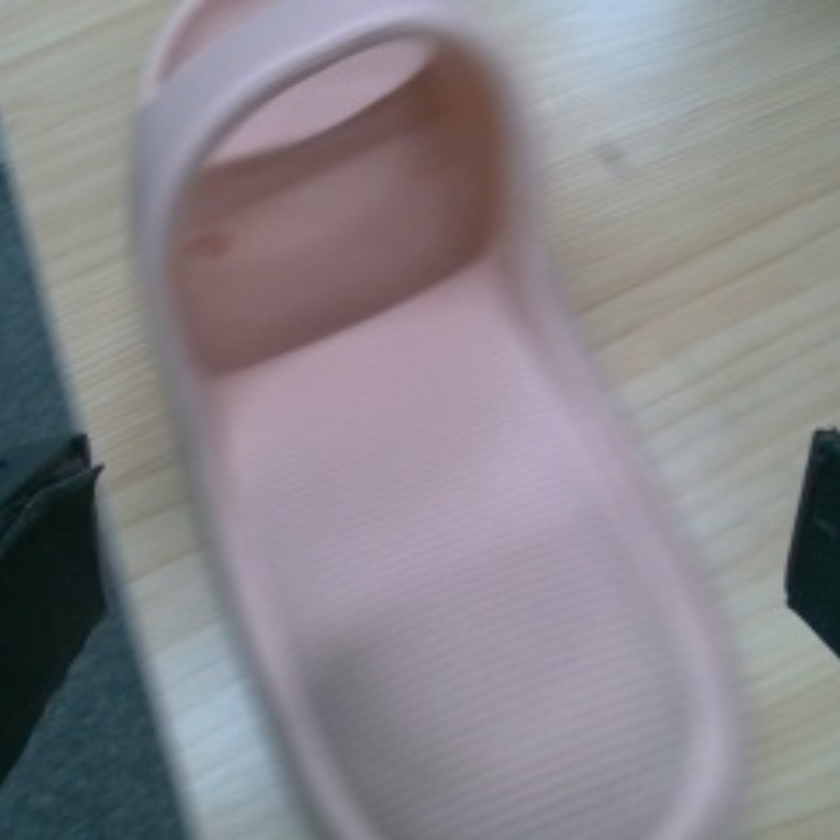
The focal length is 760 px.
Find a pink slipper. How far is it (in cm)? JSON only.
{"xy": [477, 624], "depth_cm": 16.7}
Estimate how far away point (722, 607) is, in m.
0.16
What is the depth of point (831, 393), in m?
0.18
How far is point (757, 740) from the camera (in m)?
0.15
